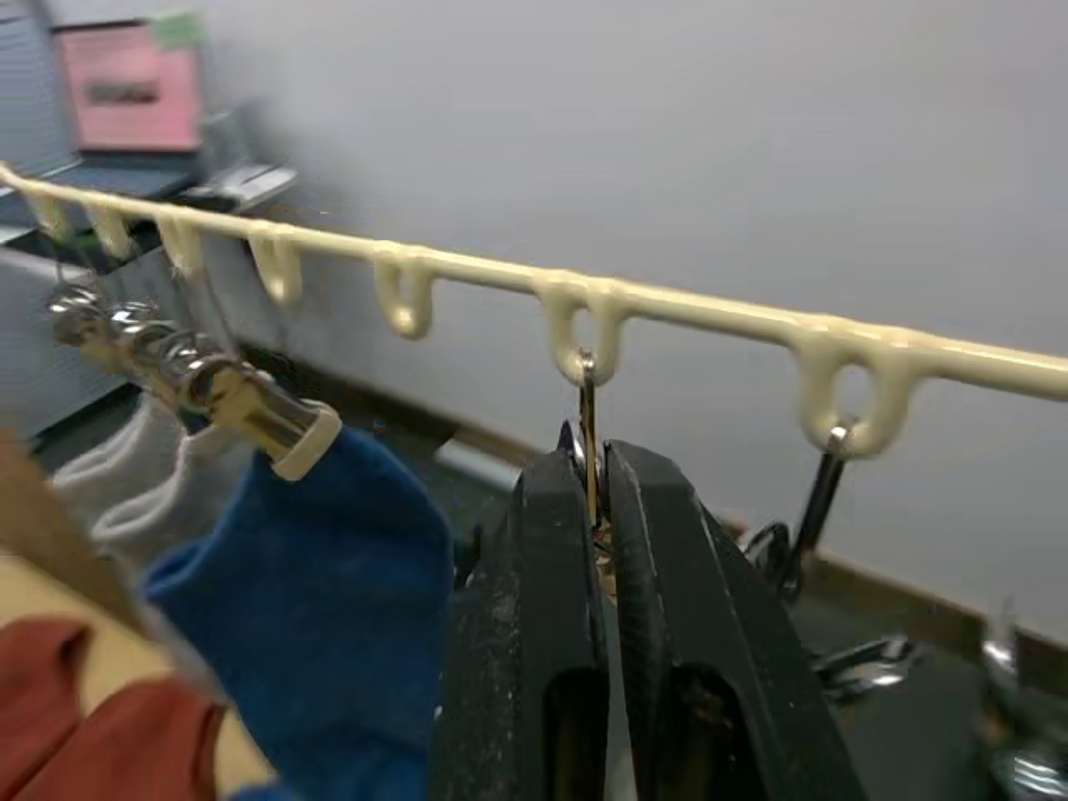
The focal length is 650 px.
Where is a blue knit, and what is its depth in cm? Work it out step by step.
Location: (312, 596)
Opposite edges: (235, 705), (451, 545)
Size in pixels = sqrt((451 - 235)^2 + (705 - 545)^2) = 269 px
Real size: about 8.9 cm
Distance = focal length * real size / size in pixels = 650 * 8.9 / 269 = 21.5 cm
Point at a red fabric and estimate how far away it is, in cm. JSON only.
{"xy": [42, 649], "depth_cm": 34.8}
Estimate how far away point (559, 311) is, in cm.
9.9
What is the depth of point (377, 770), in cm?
25.2
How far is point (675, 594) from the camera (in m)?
0.066
